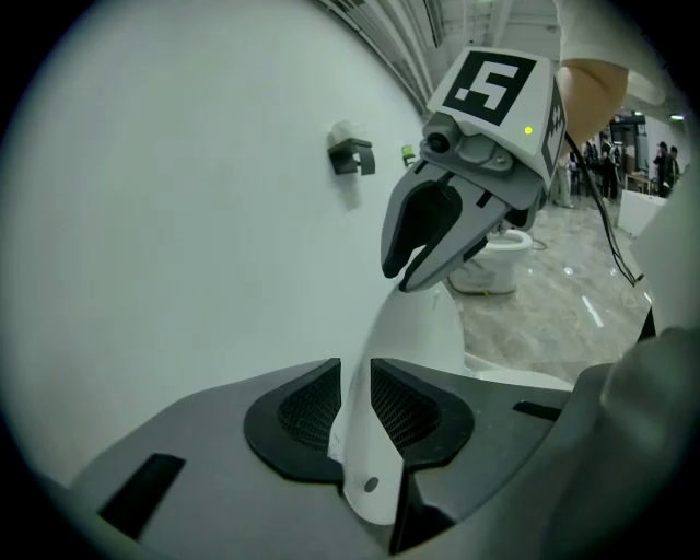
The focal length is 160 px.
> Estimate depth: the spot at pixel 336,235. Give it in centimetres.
55.9 cm
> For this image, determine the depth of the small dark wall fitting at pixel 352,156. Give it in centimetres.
50.6 cm
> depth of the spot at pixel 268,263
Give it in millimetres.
358 mm
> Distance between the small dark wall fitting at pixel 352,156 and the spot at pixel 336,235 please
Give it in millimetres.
291 mm
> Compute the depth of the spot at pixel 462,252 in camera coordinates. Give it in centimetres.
10.0 cm
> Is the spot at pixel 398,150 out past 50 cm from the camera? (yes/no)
yes
